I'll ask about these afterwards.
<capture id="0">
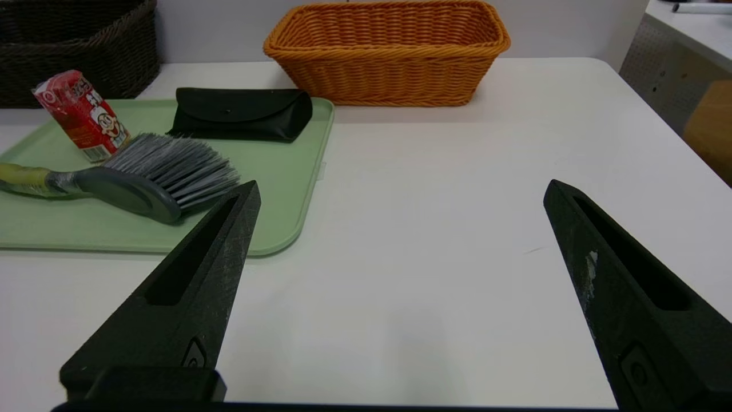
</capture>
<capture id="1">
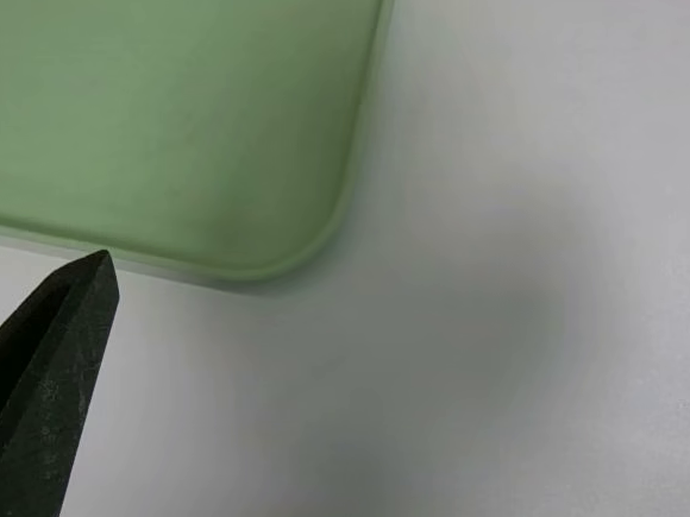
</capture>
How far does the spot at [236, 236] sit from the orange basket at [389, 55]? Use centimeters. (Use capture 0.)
roughly 36 centimeters
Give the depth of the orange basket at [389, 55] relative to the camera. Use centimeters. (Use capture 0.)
roughly 41 centimeters
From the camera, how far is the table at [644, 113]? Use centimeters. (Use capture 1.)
roughly 24 centimeters
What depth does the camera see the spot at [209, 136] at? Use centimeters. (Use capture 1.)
roughly 26 centimeters
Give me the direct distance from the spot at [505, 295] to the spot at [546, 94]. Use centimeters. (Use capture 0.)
roughly 34 centimeters
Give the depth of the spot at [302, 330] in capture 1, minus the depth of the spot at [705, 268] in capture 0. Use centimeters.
-4 centimeters
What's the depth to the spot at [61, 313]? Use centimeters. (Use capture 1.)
roughly 10 centimeters
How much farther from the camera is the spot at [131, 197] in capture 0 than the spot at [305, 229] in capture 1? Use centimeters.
8 centimeters
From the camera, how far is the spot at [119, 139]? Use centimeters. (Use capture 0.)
roughly 43 centimeters
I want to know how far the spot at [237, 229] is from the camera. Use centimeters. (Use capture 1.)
roughly 25 centimeters
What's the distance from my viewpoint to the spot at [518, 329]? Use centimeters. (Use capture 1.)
roughly 23 centimeters
